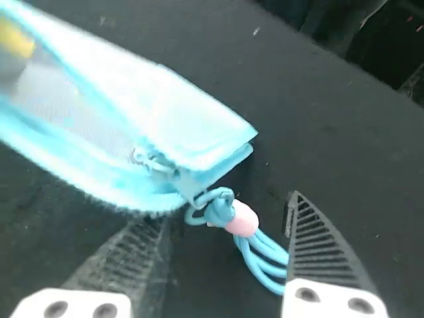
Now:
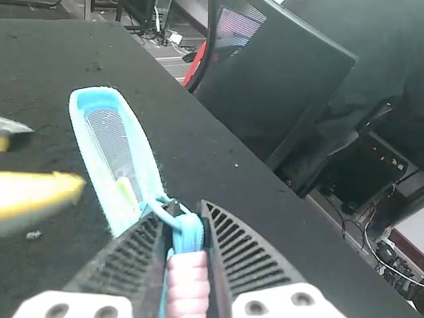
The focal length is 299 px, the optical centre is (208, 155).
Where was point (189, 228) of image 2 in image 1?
moved
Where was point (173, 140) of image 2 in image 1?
[181, 18]
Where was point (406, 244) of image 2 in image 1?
out of view
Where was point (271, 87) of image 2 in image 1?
out of view
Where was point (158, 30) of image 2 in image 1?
out of view
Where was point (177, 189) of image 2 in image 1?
[198, 70]
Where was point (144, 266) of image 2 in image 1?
on the gripper
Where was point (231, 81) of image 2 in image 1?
out of view
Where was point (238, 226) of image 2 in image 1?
on the gripper
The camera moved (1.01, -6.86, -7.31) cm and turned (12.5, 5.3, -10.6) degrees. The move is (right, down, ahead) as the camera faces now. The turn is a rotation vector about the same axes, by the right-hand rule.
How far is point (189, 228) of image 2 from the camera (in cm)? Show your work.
In image 1: it moved, so can't triangulate
Estimated depth ≈ 11.8 cm
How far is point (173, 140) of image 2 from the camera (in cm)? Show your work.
In image 1: (181, 18)
Lens distortion: small
Without the rotation = (181, 18) rotated by (-12.5, -5.3, 10.6) degrees = (174, 85)
Shift in y = 85 - 140 = -55 px
Pixels from centre = 85 - 155 = -70 px
Depth = (focal length * move down - pixels from centre * move ahead) / shift = (299 * (-6.86) - (-70) * (-7.31)) / (-55) = (-2051.14 - 511.7) / (-55) = -2562.84 / (-55) = 46.6 cm
